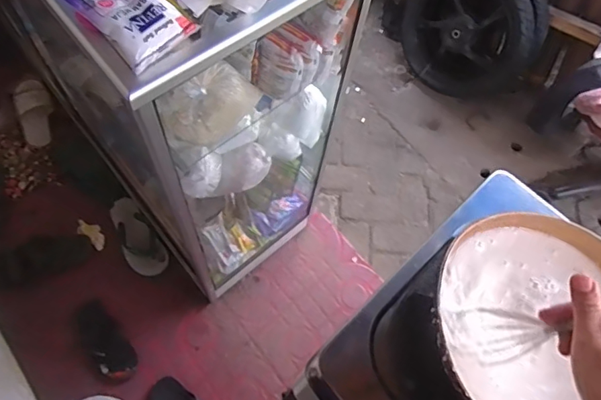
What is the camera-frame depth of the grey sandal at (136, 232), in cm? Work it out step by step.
Edge pixels: (113, 203), (159, 274)
Real span parallel to the image plane ≈ 25.2 cm
Span in pixels = √((159 - 113)² + (274 - 203)²) = 85 px
Focal length ≈ 470 px
Distance = focal length × real span / span in pixels = 470 × 25.2 / 85 = 139.3 cm
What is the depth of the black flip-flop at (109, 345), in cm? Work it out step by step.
Edge pixels: (81, 304), (126, 379)
Real span parallel to the image plane ≈ 23.5 cm
Span in pixels = √((126 - 81)² + (379 - 304)²) = 87 px
Distance = focal length × real span / span in pixels = 470 × 23.5 / 87 = 127.0 cm
